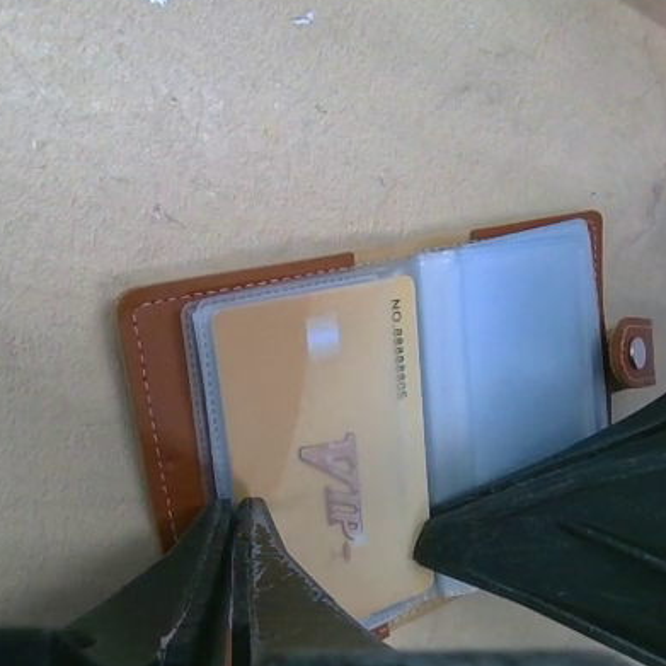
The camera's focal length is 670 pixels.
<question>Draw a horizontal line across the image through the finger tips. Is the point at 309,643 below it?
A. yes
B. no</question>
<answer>A</answer>
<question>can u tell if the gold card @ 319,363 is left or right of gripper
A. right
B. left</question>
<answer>A</answer>
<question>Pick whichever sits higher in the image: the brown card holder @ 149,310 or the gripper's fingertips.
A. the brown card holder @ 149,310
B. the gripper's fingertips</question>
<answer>A</answer>
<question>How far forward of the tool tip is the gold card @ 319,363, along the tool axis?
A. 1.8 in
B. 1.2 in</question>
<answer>B</answer>
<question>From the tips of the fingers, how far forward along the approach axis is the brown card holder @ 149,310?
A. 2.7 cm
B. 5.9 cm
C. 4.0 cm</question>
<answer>A</answer>
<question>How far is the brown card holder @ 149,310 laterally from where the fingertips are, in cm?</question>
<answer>left 1.7 cm</answer>
